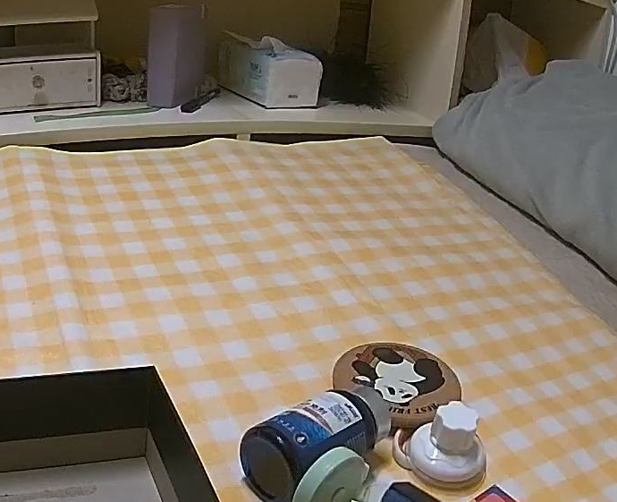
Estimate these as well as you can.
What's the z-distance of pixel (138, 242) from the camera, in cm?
about 61.3 cm
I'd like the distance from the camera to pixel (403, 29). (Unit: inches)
about 42.4 in
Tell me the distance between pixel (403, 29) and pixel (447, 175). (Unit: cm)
about 31.8 cm
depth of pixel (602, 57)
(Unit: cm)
about 111.4 cm
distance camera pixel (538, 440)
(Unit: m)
about 0.462 m
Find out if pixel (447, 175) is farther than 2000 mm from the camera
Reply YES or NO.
NO
